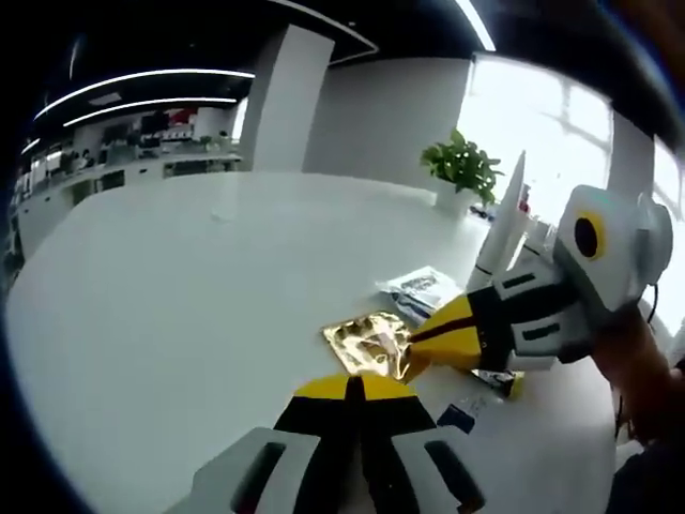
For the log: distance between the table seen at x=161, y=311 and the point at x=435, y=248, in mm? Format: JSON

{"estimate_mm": 392}

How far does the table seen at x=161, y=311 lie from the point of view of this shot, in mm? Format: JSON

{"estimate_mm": 125}

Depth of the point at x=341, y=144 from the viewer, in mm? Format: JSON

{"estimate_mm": 2930}

